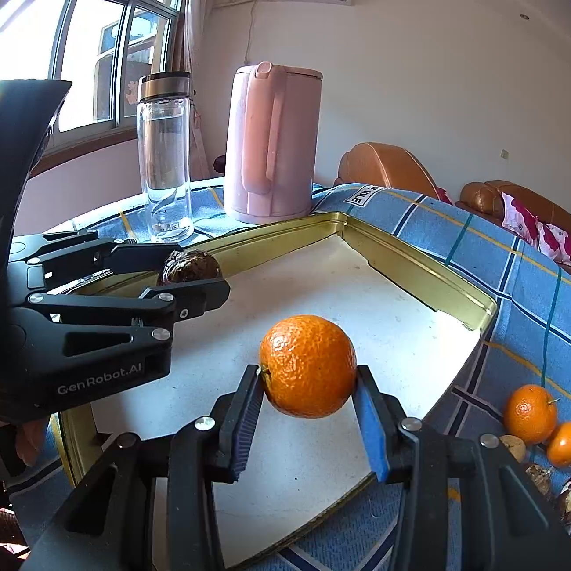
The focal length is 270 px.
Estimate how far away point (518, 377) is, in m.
0.179
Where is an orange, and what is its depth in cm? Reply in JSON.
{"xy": [305, 353], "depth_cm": 10.0}
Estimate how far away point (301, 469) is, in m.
0.120
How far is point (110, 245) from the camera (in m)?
0.130
